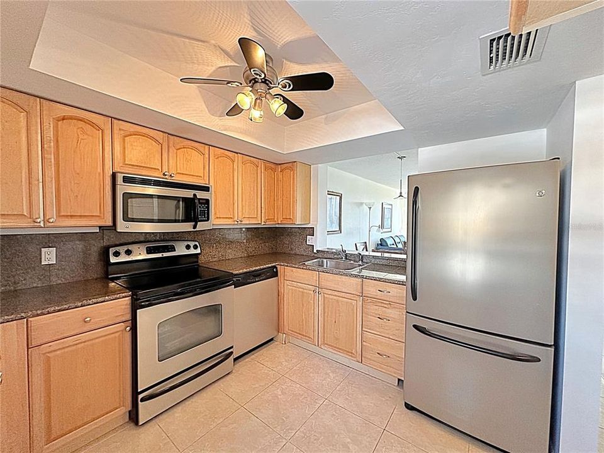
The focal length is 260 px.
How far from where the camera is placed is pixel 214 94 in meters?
2.10

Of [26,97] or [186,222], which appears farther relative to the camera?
[186,222]

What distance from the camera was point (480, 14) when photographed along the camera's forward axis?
0.91 metres

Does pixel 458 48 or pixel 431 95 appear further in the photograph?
pixel 431 95

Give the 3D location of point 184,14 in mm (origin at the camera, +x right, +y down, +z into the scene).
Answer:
(-569, -1027, 1272)

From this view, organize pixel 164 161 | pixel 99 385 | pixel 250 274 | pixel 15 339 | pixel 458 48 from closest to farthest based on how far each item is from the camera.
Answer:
pixel 458 48, pixel 15 339, pixel 99 385, pixel 164 161, pixel 250 274

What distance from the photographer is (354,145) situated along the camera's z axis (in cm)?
245

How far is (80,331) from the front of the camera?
5.06 feet

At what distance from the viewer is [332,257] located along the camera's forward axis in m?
3.22

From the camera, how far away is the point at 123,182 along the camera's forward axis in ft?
6.21

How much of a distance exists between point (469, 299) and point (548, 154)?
4.23 feet

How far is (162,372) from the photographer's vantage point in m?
1.86

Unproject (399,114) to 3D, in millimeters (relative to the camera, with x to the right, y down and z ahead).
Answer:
(653, -750, 1761)

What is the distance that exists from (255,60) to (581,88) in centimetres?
166

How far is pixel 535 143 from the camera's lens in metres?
2.07

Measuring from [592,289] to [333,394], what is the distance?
70.6 inches

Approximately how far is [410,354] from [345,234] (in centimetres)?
381

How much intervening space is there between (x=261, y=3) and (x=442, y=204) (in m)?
1.53

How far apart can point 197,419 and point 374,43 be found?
247 centimetres

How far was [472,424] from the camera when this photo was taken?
1.66 meters

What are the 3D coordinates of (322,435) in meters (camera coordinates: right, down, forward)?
(0.13, 1.38, 1.73)

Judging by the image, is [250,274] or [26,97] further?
[250,274]

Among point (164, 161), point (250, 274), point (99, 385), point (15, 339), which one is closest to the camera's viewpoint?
point (15, 339)
